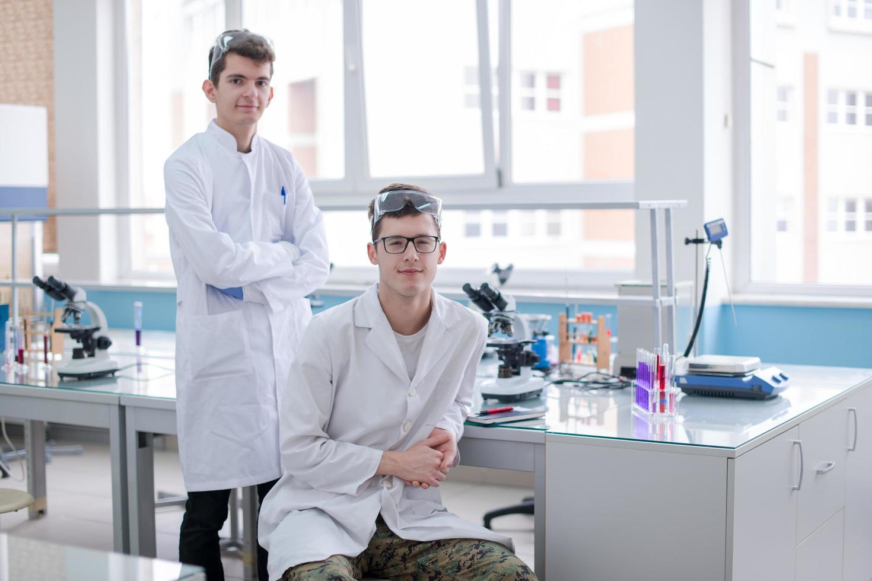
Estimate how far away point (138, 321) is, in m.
3.51
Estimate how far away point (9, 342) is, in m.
3.19
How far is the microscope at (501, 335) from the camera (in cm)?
250.0
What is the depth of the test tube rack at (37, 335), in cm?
327.0
